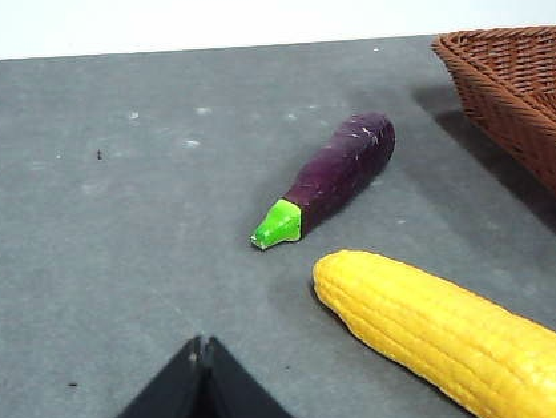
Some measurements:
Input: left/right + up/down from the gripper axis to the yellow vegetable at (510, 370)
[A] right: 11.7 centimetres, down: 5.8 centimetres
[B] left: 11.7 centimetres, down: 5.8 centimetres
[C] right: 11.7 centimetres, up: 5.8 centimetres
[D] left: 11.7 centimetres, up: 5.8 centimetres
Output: A
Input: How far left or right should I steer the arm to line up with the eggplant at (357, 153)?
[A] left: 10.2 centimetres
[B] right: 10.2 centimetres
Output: B
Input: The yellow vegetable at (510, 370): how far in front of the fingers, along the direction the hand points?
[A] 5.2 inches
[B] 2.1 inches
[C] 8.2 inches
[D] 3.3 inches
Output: D
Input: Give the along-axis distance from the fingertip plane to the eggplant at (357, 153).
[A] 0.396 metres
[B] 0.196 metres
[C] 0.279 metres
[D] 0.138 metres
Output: C
